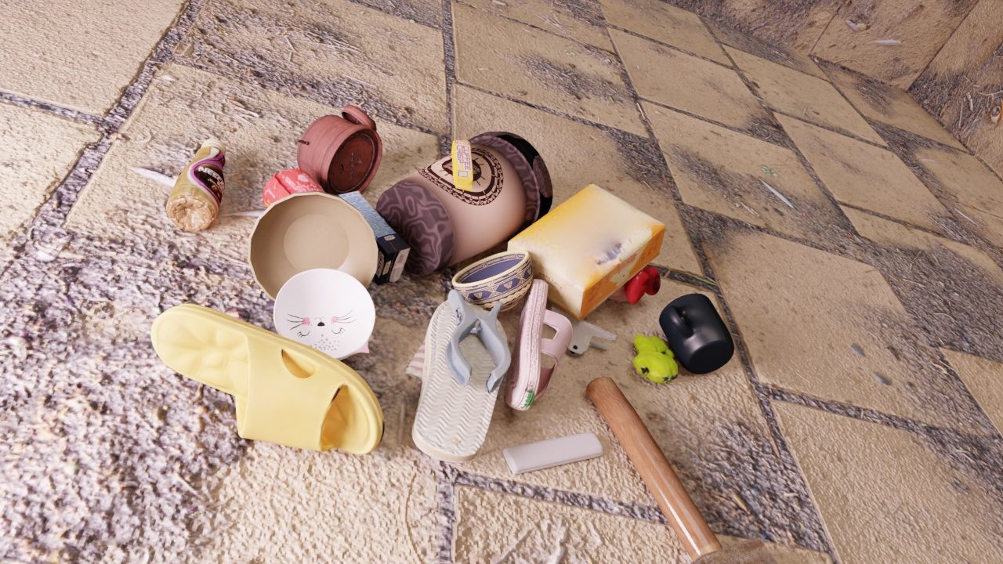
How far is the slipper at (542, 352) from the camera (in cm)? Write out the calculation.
Edges: (546, 282), (520, 411)
True span parallel to the image plane ≈ 17.0 cm
Span in pixels = √((546 - 520)² + (411 - 282)²) = 132 px
Focal length ≈ 720 px
Distance from the camera = focal length · true span / span in pixels = 720 · 17.0 / 132 = 92.7 cm
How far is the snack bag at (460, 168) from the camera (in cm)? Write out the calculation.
Edges: (460, 139), (464, 191)
True span parallel to the image plane ≈ 6.9 cm
Span in pixels = √((464 - 460)² + (191 - 139)²) = 52 px
Distance from the camera = focal length · true span / span in pixels = 720 · 6.9 / 52 = 95.5 cm
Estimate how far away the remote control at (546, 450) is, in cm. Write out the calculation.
Edges: (506, 462), (600, 443)
True span parallel to the image plane ≈ 11.4 cm
Span in pixels = √((600 - 506)² + (462 - 443)²) = 96 px
Distance from the camera = focal length · true span / span in pixels = 720 · 11.4 / 96 = 85.5 cm
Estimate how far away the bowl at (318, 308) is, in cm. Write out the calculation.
Edges: (273, 313), (375, 313)
True span parallel to the image plane ≈ 12.0 cm
Span in pixels = 375 - 273 = 102 px
Distance from the camera = focal length · true span / span in pixels = 720 · 12.0 / 102 = 84.7 cm
